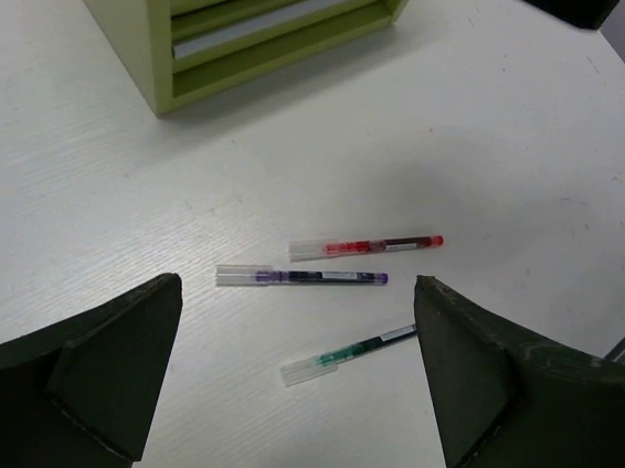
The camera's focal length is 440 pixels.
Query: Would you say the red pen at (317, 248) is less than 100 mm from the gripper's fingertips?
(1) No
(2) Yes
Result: 1
